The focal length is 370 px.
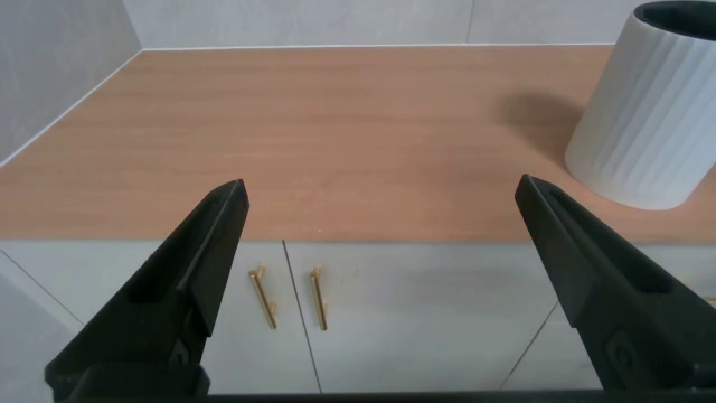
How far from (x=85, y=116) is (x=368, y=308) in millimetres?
588

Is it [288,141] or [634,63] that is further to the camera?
[288,141]

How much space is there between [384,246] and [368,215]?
4.2 centimetres

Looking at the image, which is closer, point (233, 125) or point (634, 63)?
point (634, 63)

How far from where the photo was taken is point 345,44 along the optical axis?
0.85 metres

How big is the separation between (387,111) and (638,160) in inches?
14.13

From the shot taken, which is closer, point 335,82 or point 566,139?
point 566,139

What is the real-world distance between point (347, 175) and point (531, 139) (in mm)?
293

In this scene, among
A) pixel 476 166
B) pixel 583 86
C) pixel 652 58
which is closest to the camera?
pixel 652 58

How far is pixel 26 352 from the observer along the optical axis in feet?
1.85

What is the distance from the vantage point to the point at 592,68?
2.423ft

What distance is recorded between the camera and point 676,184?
413 mm

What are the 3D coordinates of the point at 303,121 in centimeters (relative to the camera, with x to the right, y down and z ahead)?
(-8.5, -13.9, 60.2)

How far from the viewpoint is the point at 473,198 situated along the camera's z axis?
1.508 ft

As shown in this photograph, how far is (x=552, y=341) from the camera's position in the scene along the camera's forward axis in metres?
0.68

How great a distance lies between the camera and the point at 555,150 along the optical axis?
0.53 m

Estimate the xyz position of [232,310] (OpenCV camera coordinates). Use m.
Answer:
(-0.194, 0.166, 0.574)

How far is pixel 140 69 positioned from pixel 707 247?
1017mm

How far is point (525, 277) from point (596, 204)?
12.9cm

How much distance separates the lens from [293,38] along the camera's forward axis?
840 millimetres

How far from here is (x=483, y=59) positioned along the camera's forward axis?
0.78 meters

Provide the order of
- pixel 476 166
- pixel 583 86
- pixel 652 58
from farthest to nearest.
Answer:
1. pixel 583 86
2. pixel 476 166
3. pixel 652 58

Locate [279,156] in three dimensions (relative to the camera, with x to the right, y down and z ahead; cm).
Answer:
(-11.1, -7.2, 53.3)
